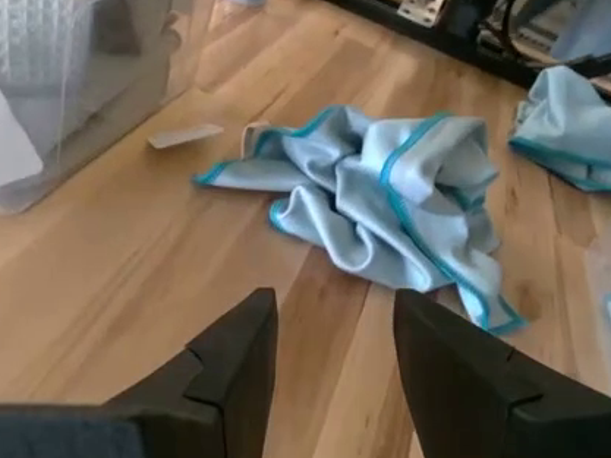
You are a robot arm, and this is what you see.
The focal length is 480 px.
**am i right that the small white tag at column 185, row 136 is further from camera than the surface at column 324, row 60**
No

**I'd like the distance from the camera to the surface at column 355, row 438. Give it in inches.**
The surface at column 355, row 438 sits about 9.0 inches away.

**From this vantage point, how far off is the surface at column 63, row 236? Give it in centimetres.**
25.7 centimetres, roughly.

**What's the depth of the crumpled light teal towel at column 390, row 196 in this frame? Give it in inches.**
About 11.9 inches.

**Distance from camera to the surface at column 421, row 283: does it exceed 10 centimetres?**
Yes

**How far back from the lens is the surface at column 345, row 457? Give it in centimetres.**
It's about 22.1 centimetres away.

